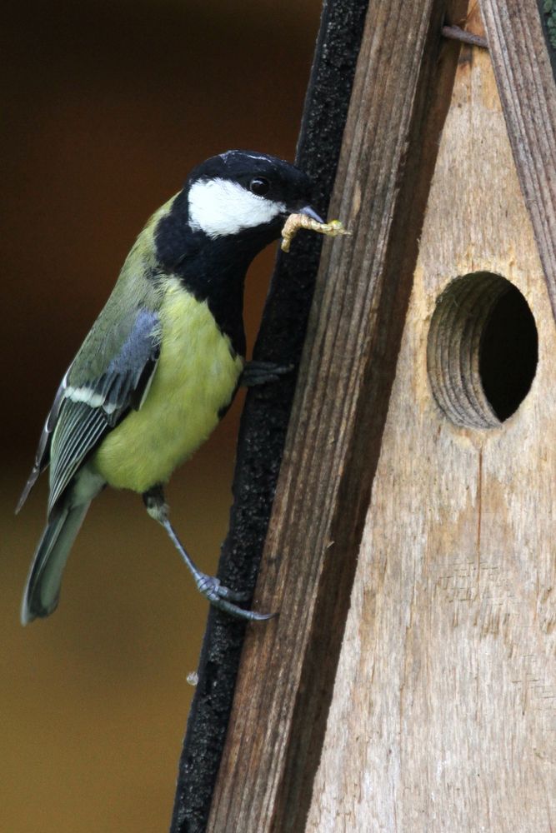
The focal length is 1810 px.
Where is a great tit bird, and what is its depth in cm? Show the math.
Pixel: (161, 357)
Opposite edges: (31, 621), (254, 154)
Apparent size = √((254 - 31)² + (621 - 154)²) = 518 px
Real size ≈ 12.6 cm
Depth = focal length × real size / apparent size = 1810 × 12.6 / 518 = 44.0 cm
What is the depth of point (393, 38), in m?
0.373
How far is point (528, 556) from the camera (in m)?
0.359
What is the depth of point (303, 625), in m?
0.388
